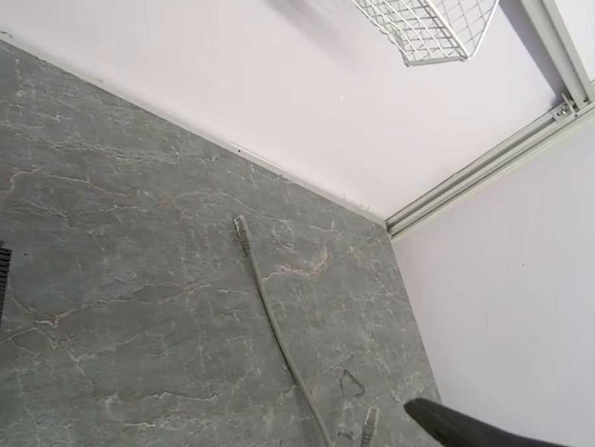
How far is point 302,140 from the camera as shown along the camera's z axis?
25.96 inches

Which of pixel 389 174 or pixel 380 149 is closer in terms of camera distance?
pixel 380 149

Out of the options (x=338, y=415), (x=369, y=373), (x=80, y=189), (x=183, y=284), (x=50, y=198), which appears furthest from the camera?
(x=369, y=373)

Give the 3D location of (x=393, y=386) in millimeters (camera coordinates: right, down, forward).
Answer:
(139, 217, 607)

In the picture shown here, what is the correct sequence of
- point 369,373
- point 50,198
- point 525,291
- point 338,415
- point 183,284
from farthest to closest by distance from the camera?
point 525,291 → point 369,373 → point 338,415 → point 183,284 → point 50,198

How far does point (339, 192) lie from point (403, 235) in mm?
207

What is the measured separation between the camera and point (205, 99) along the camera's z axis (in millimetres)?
562

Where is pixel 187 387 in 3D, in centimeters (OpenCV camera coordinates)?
(-9.3, 13.4, 38.4)

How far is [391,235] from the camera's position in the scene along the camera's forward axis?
903 millimetres

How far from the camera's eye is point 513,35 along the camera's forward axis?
0.58 metres

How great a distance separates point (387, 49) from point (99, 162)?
367mm

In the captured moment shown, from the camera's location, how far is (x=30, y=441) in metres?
0.29

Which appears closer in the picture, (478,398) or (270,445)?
(270,445)

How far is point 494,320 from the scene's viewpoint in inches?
28.67

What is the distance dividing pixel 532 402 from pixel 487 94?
46.0 centimetres

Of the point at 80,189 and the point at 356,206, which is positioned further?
the point at 356,206

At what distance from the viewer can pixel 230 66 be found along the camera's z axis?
53.4 cm

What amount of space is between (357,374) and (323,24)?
40.7 cm

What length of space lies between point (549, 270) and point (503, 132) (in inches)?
9.38

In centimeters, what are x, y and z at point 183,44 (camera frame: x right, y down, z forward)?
(-12.2, -18.3, 49.9)

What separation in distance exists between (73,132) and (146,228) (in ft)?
0.35

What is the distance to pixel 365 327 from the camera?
626 mm

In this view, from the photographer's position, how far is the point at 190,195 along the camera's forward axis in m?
0.50
